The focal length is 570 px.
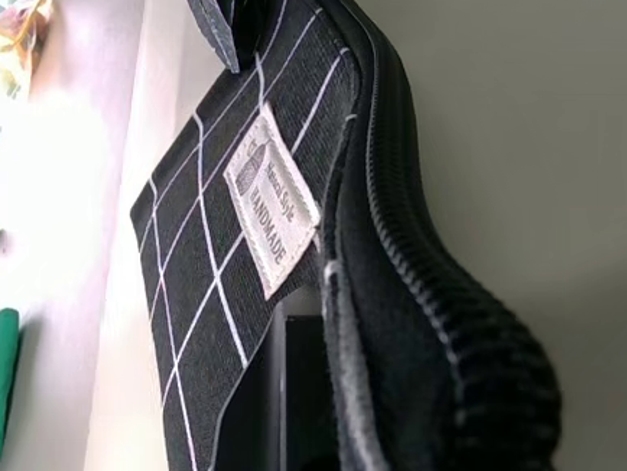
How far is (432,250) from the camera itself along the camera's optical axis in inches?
2.90

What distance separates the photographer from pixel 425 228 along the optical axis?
0.254 feet

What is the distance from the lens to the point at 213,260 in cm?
15.9

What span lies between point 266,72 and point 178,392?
0.094 metres

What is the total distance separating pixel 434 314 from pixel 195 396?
0.318ft

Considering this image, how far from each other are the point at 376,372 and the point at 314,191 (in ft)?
0.218

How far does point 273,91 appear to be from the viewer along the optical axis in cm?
16.0

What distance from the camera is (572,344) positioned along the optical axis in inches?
3.13

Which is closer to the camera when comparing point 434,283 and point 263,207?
point 434,283

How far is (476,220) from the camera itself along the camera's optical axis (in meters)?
0.098

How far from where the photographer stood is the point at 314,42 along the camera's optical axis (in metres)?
0.148

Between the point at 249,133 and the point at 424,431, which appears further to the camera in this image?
the point at 249,133

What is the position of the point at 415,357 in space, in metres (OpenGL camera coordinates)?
(0.012, -0.014, -0.065)

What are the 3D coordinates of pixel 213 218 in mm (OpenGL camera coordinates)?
(-30, 5, -167)

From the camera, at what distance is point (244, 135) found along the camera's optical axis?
0.167 m

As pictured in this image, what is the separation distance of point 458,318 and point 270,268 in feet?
0.244

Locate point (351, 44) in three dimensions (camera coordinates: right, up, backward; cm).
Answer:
(0.8, 4.3, -13.2)

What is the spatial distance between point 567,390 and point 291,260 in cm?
6.5

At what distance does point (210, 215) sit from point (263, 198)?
0.097 feet

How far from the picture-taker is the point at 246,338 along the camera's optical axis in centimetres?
13.3

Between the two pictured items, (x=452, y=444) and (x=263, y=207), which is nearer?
(x=452, y=444)
